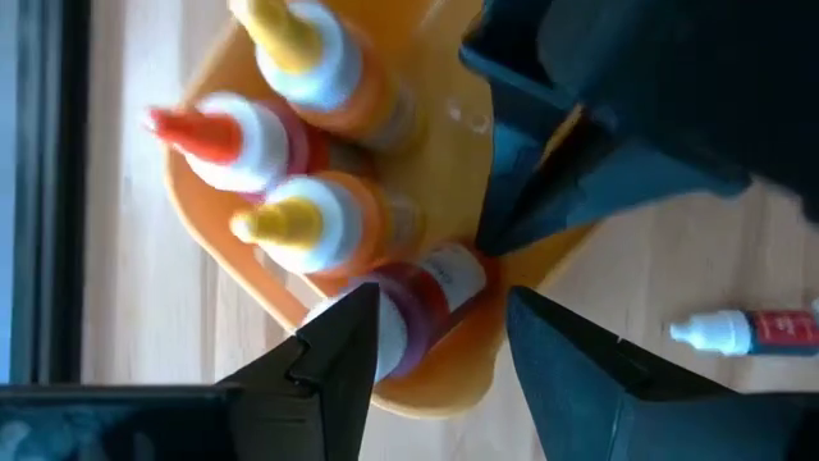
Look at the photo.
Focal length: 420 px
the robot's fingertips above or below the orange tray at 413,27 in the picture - below
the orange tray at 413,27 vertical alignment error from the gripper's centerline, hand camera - 8.1 cm up
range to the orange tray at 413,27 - 19.7 cm
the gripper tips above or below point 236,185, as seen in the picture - below
